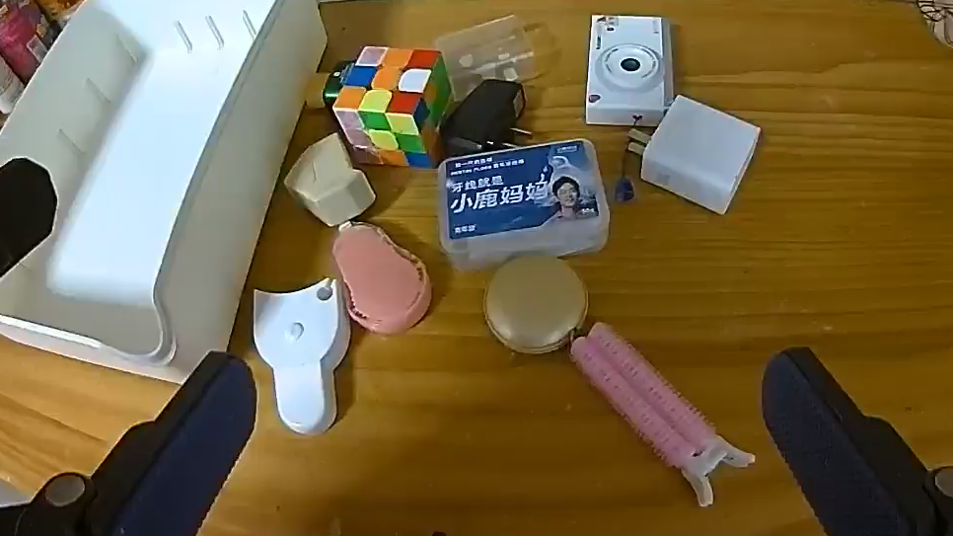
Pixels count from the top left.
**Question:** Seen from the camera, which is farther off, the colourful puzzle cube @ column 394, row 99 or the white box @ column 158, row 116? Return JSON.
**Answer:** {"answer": "white box"}

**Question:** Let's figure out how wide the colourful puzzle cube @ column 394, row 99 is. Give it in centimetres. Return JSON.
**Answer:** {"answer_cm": 6.8}

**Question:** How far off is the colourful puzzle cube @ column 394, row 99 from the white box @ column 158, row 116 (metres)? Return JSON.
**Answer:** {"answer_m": 0.249}

